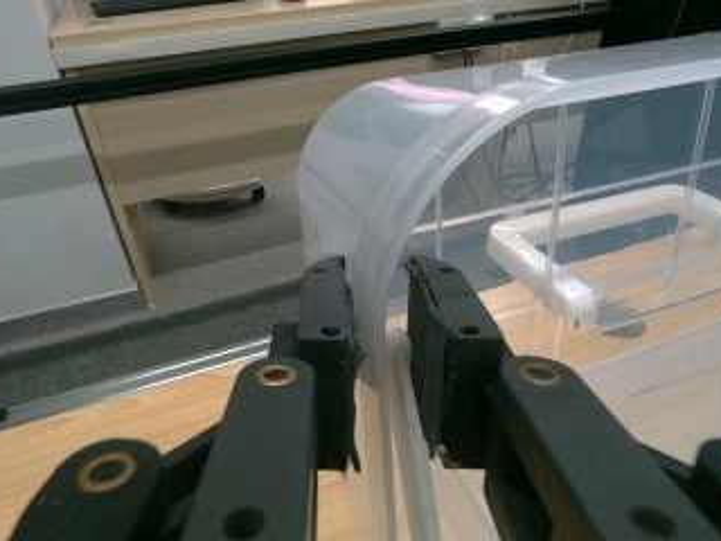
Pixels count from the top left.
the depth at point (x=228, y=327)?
Somewhere near 1.310m.
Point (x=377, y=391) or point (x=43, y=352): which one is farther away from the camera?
Point (x=43, y=352) is further.
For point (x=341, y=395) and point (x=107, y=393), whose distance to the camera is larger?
Point (x=107, y=393) is deeper.
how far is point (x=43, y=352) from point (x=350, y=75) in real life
Just about 1.092m.
